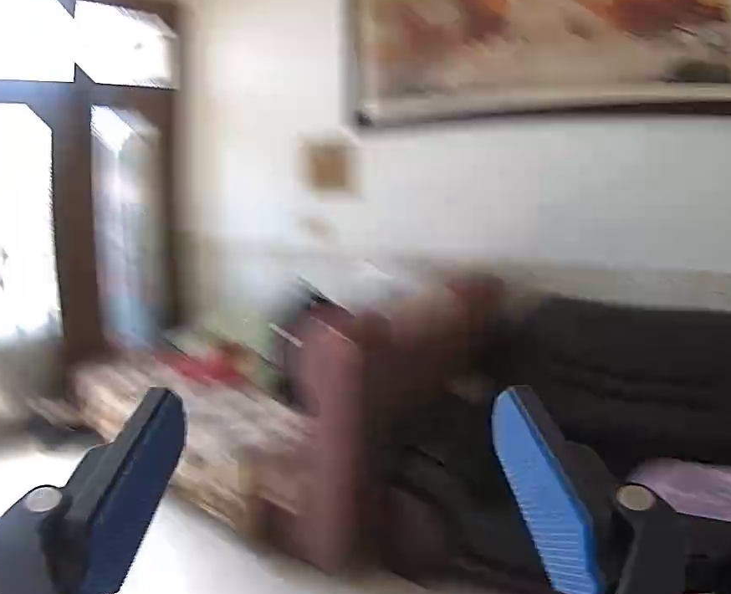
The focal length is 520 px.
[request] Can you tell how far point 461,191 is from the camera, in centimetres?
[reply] 217.4
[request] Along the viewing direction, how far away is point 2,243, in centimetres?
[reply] 222.4
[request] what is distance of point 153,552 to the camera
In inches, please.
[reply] 64.3
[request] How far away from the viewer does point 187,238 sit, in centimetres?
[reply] 321.8
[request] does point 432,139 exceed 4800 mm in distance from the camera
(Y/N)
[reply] N
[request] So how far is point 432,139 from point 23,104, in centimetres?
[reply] 217.1
